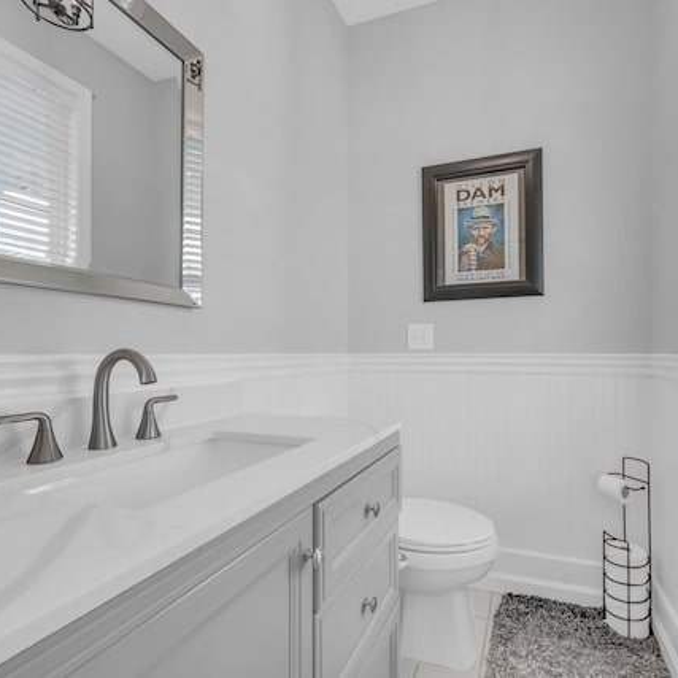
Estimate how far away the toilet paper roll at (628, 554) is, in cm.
160.6
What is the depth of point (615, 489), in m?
1.620
